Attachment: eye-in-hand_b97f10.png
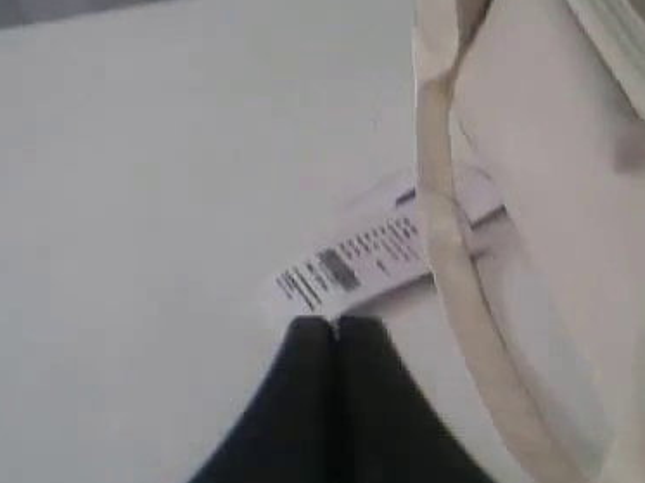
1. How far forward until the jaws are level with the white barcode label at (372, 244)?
25.0 centimeters
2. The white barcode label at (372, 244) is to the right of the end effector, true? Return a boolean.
True
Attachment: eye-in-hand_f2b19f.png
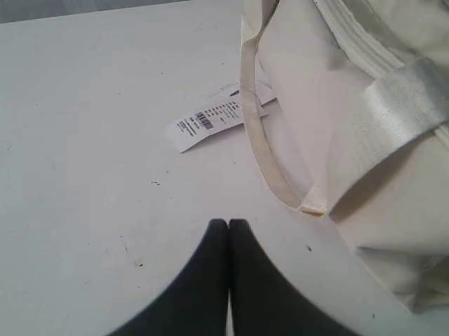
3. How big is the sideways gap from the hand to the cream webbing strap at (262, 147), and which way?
Right 3.6 centimeters
